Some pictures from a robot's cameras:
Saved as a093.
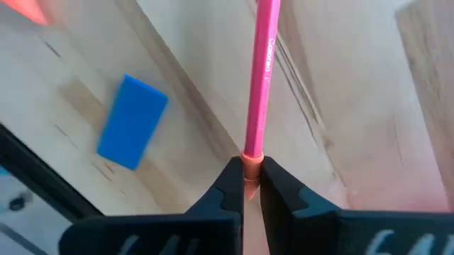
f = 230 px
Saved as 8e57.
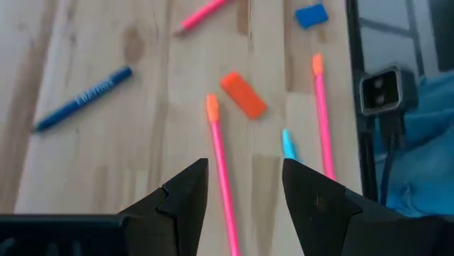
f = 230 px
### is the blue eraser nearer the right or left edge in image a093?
left

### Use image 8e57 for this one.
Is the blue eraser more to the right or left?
right

